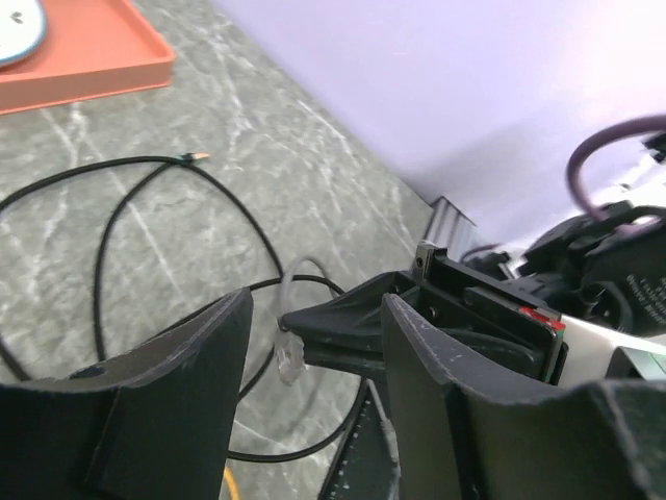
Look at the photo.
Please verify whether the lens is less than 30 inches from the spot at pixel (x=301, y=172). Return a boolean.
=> true
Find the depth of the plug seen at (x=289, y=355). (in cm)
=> Approximately 20.5 centimeters.
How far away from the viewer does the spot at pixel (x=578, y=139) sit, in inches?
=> Depth: 25.2 inches.
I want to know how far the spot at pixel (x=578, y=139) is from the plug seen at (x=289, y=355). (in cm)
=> I'd say 64.4 centimeters.
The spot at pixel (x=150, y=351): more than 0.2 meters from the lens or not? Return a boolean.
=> false
